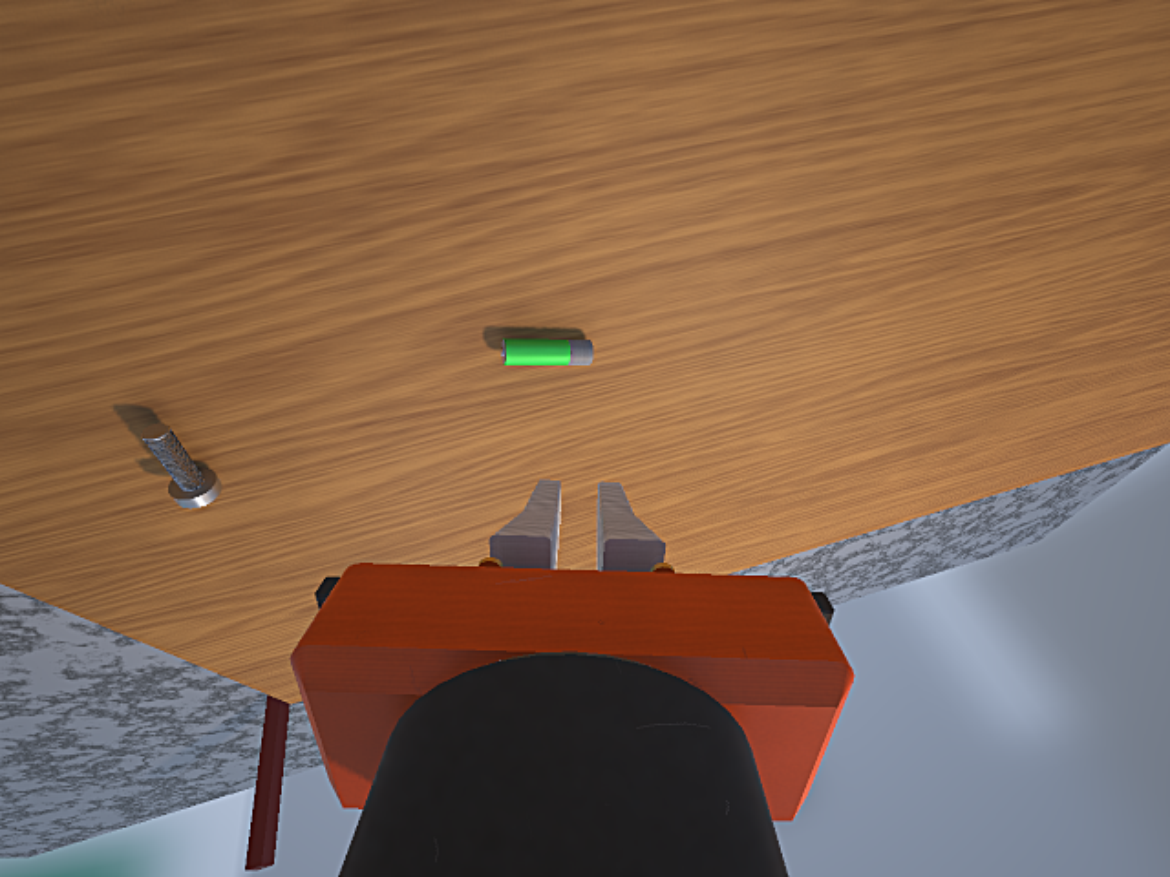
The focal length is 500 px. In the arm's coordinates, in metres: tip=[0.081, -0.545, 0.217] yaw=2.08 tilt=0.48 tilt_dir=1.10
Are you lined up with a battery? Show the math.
Battery: at (547, 351)
Spot straight below the gripper: (503, 256)
Offset right in the picture: about 0.017 m
Offset up in the picture: about -0.051 m
Picture right, in the arm's axes = (cos(yaw), sin(yaw)) = (cos(2.08), sin(2.08)) = (-0.487, 0.873)
Picture up, in the arm's axes = (-sin(yaw), cos(yaw)) = (-0.873, -0.487)
Move = offset right * picture right + offset up * picture up = 0.017 * (-0.487, 0.873) + (-0.051) * (-0.873, -0.487) = (0.036, 0.040) m
New position = tip + move = (0.081, -0.545) + (0.036, 0.040) = (0.117, -0.505) m
Distance to move = sqrt(0.036^2 + 0.040^2) = 0.054 m
Lined up (within 0.02 m)? 0.054 >= 0.02, so no
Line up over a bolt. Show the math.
Bolt: at (185, 474)
Spot straight below the gripper: (503, 256)
Offset right in the picture: about -0.181 m
Offset up in the picture: about -0.095 m
Picture right, in the arm's axes = (cos(yaw), sin(yaw)) = (cos(2.08), sin(2.08)) = (-0.487, 0.873)
Picture up, in the arm's axes = (-sin(yaw), cos(yaw)) = (-0.873, -0.487)
Move = offset right * picture right + offset up * picture up = -0.181 * (-0.487, 0.873) + (-0.095) * (-0.873, -0.487) = (0.171, -0.112) m
New position = tip + move = (0.081, -0.545) + (0.171, -0.112) = (0.252, -0.657) m
Distance to move = sqrt(0.171^2 + (-0.112)^2) = 0.204 m
Lined up before the move (within 0.02 m)? 0.204 >= 0.02, so no
